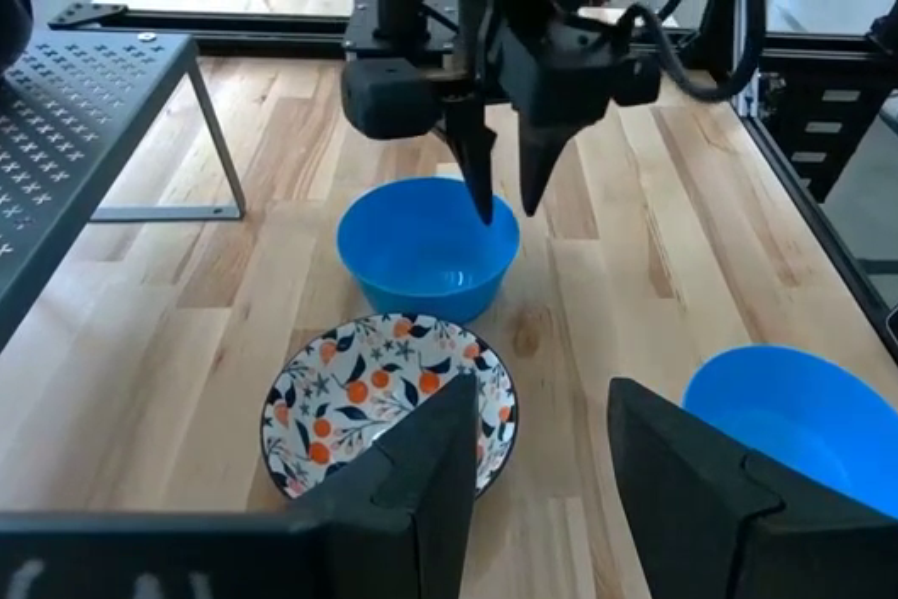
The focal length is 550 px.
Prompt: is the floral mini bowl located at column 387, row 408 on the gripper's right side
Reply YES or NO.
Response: NO

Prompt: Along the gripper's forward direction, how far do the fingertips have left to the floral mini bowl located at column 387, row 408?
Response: 17.6 cm

